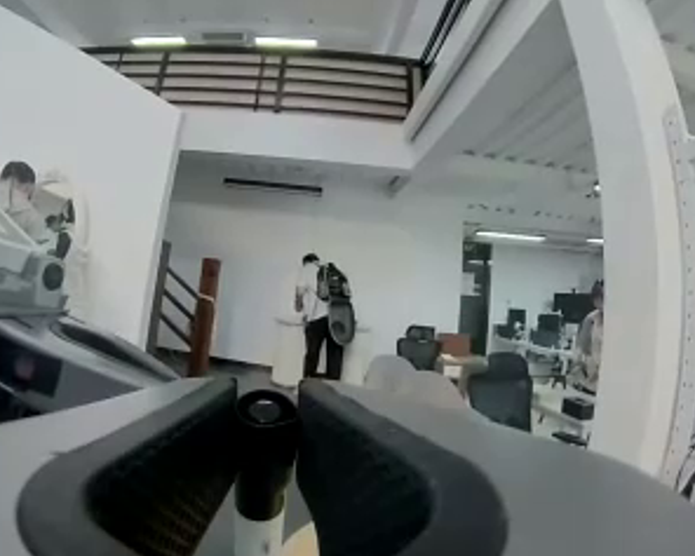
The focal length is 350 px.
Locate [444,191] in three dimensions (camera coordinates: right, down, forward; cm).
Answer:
(132.4, -112.3, 468.1)

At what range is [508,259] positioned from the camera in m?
5.79

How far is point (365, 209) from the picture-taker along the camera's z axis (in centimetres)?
449.2

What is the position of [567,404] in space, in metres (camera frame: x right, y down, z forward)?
(1.438, 0.847, 2.226)

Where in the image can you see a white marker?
(257, 538)

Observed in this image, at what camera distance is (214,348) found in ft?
13.82

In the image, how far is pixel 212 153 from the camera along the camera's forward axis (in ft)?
10.78

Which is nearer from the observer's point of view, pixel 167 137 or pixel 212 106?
pixel 167 137

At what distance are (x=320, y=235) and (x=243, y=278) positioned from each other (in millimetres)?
1101

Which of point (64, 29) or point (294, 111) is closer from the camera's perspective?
point (294, 111)

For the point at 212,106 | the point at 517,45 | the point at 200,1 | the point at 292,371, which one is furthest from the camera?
the point at 200,1

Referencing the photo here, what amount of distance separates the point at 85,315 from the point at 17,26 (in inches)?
85.94

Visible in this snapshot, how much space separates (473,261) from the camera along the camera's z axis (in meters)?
5.72

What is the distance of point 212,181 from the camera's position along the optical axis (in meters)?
4.20

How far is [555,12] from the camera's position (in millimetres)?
1268

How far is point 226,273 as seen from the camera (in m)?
4.22

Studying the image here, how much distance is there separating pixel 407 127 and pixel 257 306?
267.7 cm

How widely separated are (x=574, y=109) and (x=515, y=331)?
4.06 metres
